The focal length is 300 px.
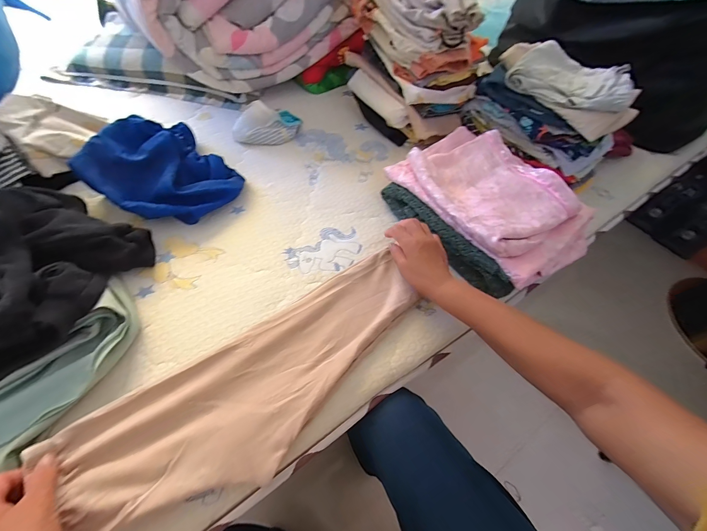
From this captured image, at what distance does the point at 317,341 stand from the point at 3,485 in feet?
1.106

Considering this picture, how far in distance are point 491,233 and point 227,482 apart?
47.1cm

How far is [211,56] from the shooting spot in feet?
2.271

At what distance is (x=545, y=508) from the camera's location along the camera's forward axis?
794 mm

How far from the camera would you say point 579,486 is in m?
0.778

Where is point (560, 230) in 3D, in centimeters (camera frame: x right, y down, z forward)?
(35.3, -5.9, 51.9)

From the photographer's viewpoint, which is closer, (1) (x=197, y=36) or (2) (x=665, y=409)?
(2) (x=665, y=409)

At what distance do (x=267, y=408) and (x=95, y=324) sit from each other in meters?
0.264

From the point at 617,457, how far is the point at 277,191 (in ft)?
2.067

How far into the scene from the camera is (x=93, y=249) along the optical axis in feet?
1.466

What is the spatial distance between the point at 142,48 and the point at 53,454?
0.905 m

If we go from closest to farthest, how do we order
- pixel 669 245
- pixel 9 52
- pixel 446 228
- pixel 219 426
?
pixel 219 426 → pixel 446 228 → pixel 9 52 → pixel 669 245

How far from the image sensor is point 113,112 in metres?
0.736

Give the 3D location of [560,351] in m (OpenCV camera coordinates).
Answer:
(0.230, 0.095, 0.338)

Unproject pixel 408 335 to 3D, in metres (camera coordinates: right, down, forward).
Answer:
(0.083, 0.106, 0.460)

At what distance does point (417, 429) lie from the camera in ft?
1.339

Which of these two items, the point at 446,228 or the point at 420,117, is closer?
the point at 446,228

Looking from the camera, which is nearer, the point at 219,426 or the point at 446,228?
the point at 219,426

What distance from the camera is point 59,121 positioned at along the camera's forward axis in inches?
23.43

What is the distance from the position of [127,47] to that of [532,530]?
127.6 cm

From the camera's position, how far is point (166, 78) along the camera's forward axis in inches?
31.36

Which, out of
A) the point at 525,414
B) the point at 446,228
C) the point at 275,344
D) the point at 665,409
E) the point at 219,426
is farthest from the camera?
the point at 525,414

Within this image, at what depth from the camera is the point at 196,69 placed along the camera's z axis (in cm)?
69.3
